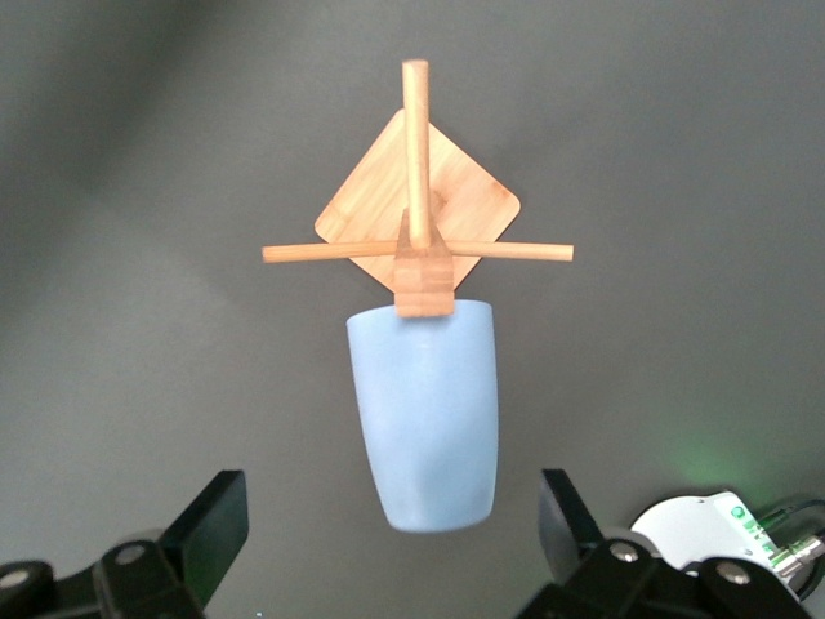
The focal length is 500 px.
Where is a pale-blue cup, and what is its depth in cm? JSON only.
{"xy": [422, 370], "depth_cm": 22.7}
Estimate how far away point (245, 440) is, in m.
0.600
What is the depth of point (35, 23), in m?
0.484
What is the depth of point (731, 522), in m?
0.588
